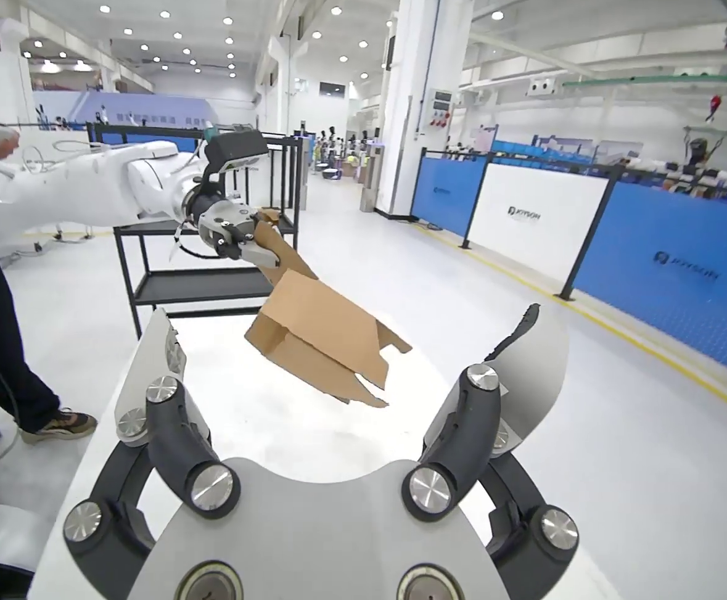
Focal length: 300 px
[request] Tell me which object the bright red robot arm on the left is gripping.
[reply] The robot arm on the left is white, not red, and it is gripping a cardboard box.
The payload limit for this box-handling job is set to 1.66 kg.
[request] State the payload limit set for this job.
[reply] The payload limit is 1.66 kg.
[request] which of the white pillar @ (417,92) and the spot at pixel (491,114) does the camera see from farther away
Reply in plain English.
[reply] The spot at pixel (491,114), I'd say.
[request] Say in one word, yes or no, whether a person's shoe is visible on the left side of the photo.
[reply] Yes
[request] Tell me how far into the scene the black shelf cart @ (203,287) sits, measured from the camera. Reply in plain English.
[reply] 131 cm, roughly.
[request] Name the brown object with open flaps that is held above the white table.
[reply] It is a cardboard box.
